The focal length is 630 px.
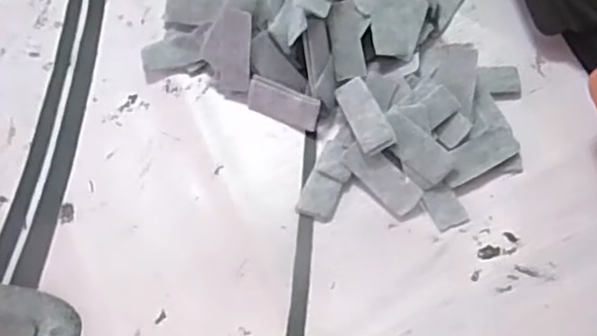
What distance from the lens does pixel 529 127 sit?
1.187ft

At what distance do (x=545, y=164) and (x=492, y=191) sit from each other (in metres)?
0.04

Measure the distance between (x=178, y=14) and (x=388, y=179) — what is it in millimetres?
166

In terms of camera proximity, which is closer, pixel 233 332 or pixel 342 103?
pixel 233 332

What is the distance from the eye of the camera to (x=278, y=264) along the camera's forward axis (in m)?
0.33

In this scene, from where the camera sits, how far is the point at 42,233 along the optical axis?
1.129ft

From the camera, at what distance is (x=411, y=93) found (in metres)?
0.36

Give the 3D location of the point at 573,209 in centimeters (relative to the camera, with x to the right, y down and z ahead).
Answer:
(14.5, 2.2, 33.3)

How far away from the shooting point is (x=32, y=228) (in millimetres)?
347

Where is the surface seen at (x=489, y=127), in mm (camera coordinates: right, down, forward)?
(107, -22, 352)

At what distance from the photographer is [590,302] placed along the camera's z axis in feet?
1.00

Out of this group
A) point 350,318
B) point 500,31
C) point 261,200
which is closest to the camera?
point 350,318

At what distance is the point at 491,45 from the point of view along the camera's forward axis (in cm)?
39.6

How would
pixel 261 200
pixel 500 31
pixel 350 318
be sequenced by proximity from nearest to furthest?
1. pixel 350 318
2. pixel 261 200
3. pixel 500 31

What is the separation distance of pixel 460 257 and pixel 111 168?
7.91 inches

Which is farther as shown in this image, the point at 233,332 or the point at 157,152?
the point at 157,152

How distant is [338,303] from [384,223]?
0.05 metres

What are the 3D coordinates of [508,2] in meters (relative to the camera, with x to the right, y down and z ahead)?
(0.137, -0.108, 0.411)

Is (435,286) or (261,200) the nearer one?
(435,286)

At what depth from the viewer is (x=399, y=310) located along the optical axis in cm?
30.9

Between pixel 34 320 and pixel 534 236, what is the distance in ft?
0.84

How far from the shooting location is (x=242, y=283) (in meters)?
0.32

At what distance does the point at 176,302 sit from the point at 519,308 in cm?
17.0
